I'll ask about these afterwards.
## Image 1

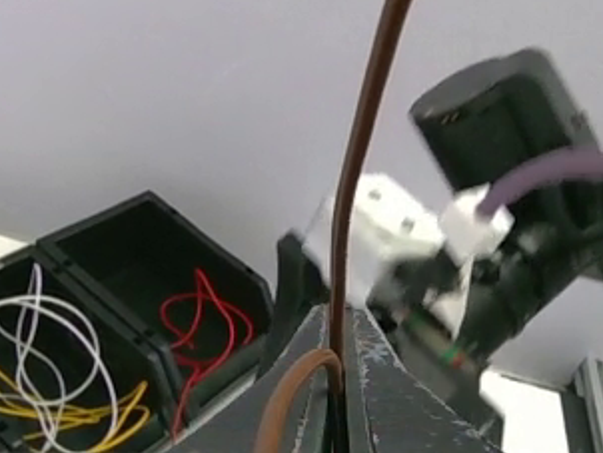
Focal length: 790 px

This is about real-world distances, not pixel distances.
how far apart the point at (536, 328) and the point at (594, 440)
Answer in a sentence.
Between the point at (536, 328) and the point at (594, 440), the distance is 12.0 centimetres.
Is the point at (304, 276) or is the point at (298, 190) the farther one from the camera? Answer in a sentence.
Depth comparison of the point at (304, 276) and the point at (298, 190): the farther is the point at (298, 190).
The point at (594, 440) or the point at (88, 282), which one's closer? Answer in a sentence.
Of the point at (88, 282) and the point at (594, 440), the one in front from the camera's view is the point at (88, 282).
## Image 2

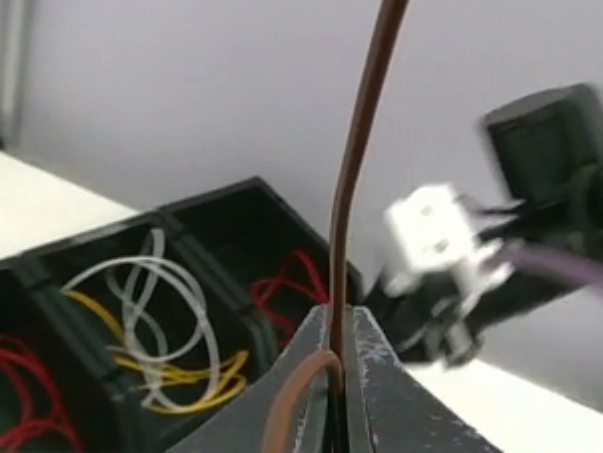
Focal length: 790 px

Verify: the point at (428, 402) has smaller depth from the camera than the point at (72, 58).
Yes.
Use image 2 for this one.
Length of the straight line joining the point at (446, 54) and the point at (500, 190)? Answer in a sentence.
A string stretched from the point at (446, 54) to the point at (500, 190) would measure 13.9 centimetres.
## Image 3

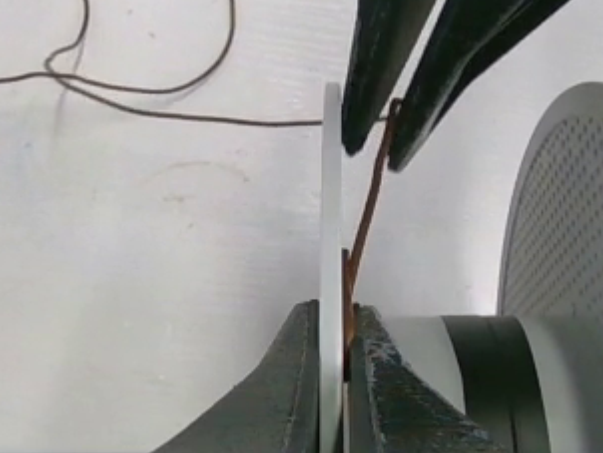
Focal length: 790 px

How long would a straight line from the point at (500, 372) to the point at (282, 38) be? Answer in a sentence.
The distance separating the point at (500, 372) and the point at (282, 38) is roughly 23.6 centimetres.
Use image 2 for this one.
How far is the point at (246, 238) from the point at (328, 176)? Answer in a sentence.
Measured in 3D, the distance from the point at (246, 238) to the point at (328, 176) is 9.7 centimetres.
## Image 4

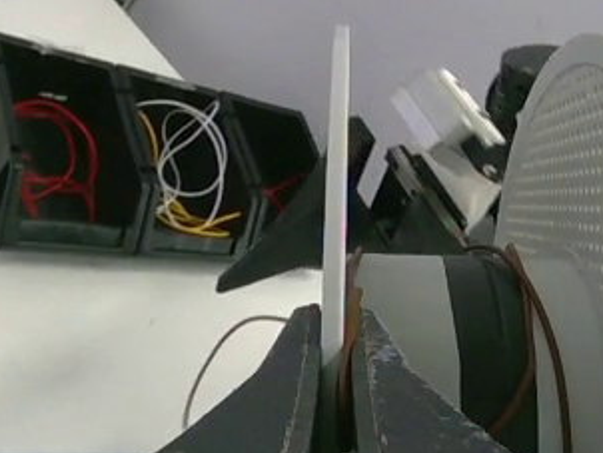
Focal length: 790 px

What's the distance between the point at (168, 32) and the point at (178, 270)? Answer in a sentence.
The point at (168, 32) and the point at (178, 270) sit about 35.9 centimetres from each other.
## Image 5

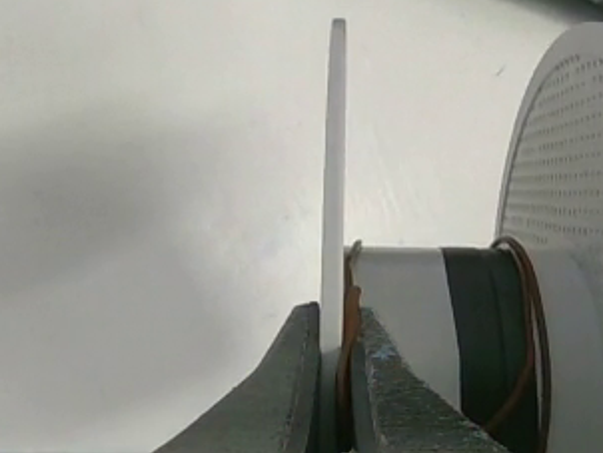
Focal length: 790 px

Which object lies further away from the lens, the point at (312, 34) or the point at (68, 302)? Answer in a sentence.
Given the point at (312, 34) and the point at (68, 302), the farther one from the lens is the point at (312, 34).
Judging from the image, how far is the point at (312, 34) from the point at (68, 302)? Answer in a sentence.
The point at (312, 34) and the point at (68, 302) are 20.2 centimetres apart.
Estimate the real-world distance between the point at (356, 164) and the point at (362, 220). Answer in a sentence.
Measured in 3D, the distance from the point at (356, 164) to the point at (362, 220) is 3.3 centimetres.
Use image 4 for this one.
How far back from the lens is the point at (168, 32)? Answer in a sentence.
By my estimate, the point at (168, 32) is 96.6 centimetres from the camera.
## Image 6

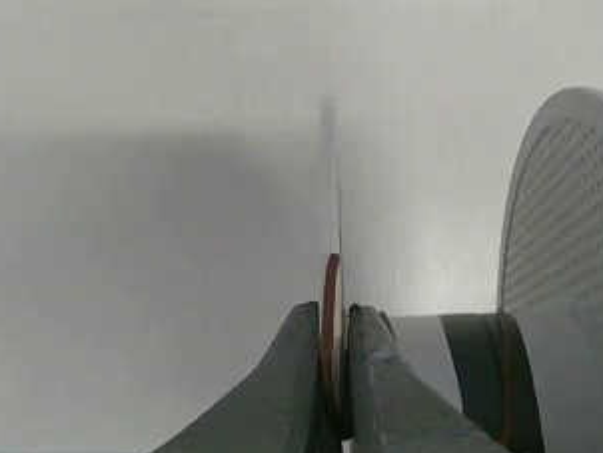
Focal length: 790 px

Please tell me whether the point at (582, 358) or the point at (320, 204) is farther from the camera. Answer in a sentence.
Of the point at (582, 358) and the point at (320, 204), the one with the larger depth is the point at (320, 204).
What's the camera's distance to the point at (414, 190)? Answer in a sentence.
The range from the camera to the point at (414, 190) is 37.6 centimetres.
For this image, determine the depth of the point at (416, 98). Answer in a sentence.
Measured from the camera, the point at (416, 98) is 38.0 centimetres away.
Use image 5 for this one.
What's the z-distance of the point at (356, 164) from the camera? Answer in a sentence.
The camera is separated from the point at (356, 164) by 45.8 centimetres.
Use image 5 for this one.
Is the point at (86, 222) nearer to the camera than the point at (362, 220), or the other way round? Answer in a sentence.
Out of the point at (362, 220) and the point at (86, 222), closest to the camera is the point at (86, 222).
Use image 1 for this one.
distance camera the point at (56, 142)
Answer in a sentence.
Relative to the camera, the point at (56, 142) sits at a depth of 71.0 centimetres.
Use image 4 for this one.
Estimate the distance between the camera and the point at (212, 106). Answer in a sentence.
Along the camera's viewing axis, the point at (212, 106) is 78.7 centimetres out.
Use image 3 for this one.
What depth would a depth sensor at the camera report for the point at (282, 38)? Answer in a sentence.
The scene depth at the point at (282, 38) is 37.3 centimetres.
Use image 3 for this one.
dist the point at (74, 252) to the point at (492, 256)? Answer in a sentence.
The distance separating the point at (74, 252) and the point at (492, 256) is roughly 17.5 centimetres.
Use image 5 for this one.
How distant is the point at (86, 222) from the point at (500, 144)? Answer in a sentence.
Measured in 3D, the distance from the point at (500, 144) to the point at (86, 222) is 27.2 centimetres.
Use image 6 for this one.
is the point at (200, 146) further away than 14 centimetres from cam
Yes.
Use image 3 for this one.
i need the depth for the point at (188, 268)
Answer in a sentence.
Measured from the camera, the point at (188, 268) is 32.5 centimetres away.
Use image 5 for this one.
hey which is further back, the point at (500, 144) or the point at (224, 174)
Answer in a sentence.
Comparing how far the point at (500, 144) and the point at (224, 174) are from the camera, the farther is the point at (500, 144).
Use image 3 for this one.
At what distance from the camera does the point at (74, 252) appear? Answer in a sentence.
Seen from the camera, the point at (74, 252) lies at a depth of 32.4 centimetres.
